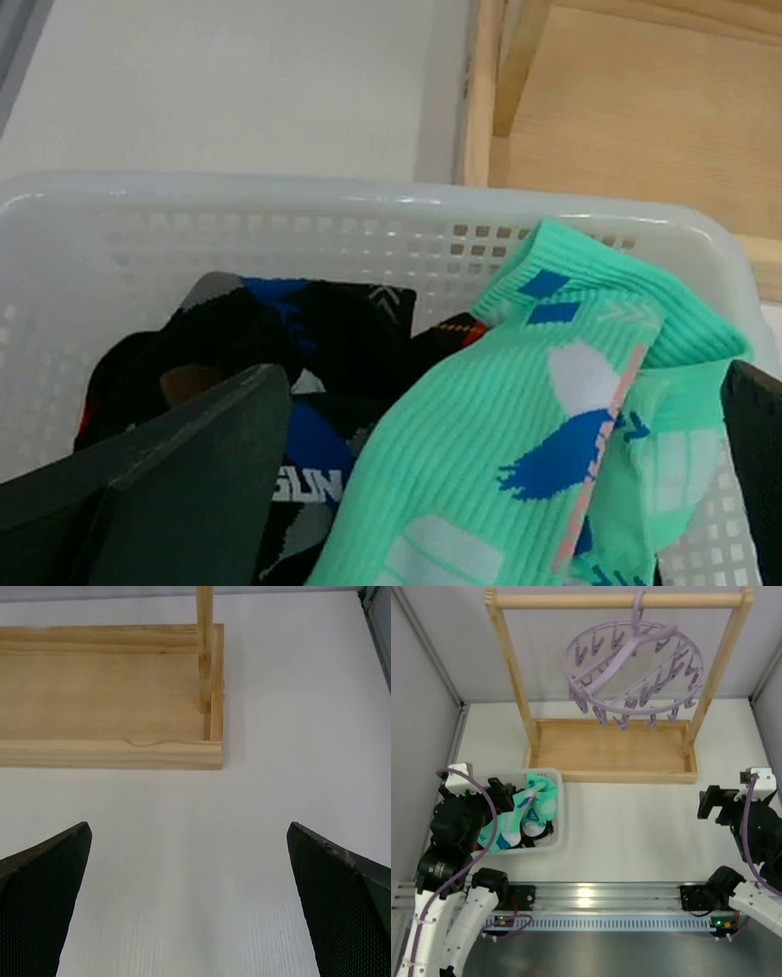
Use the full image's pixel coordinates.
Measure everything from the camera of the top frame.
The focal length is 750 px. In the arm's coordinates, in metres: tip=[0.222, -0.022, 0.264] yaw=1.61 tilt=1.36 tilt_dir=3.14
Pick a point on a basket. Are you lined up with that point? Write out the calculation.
Basket: at (103, 239)
Spot straight below the gripper: (434, 510)
Gap right in the picture ≈ -0.148 m
Gap up in the picture ≈ 0.118 m
Picture right, in the arm's axes = (cos(yaw), sin(yaw)) = (cos(1.61), sin(1.61)) = (-0.039, 0.999)
Picture up, in the arm's axes = (-sin(yaw), cos(yaw)) = (-0.999, -0.039)
Move = gap right * picture right + gap up * picture up = -0.148 * (-0.039, 0.999) + 0.118 * (-0.999, -0.039) = (-0.112, -0.152) m
Goal = tip + move = (0.222, -0.022) + (-0.112, -0.152) = (0.110, -0.174) m
Distance to move = sqrt((-0.112)^2 + (-0.152)^2) = 0.189 m
Lined up (within 0.02 m)? 0.189 >= 0.02, so no
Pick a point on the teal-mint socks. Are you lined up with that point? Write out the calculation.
Teal-mint socks: at (522, 495)
Spot straight below the gripper: (434, 510)
Gap right in the picture ≈ 0.030 m
Gap up in the picture ≈ 0.005 m
Picture right, in the arm's axes = (cos(yaw), sin(yaw)) = (cos(1.61), sin(1.61)) = (-0.039, 0.999)
Picture up, in the arm's axes = (-sin(yaw), cos(yaw)) = (-0.999, -0.039)
Move = gap right * picture right + gap up * picture up = 0.030 * (-0.039, 0.999) + 0.005 * (-0.999, -0.039) = (-0.006, 0.030) m
Goal = tip + move = (0.222, -0.022) + (-0.006, 0.030) = (0.216, 0.008) m
Distance to move = sqrt((-0.006)^2 + 0.030^2) = 0.031 m
Lined up (within 0.02 m)? 0.031 >= 0.02, so no
